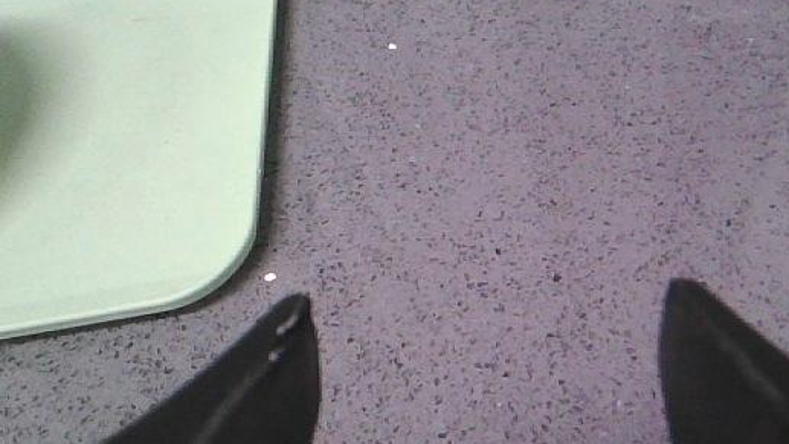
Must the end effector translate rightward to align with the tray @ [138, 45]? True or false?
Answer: False.
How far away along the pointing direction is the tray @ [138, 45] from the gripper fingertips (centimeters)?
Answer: Roughly 31 cm.
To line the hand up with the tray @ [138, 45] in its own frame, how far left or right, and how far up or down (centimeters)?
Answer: Left: 20 cm, down: 3 cm.
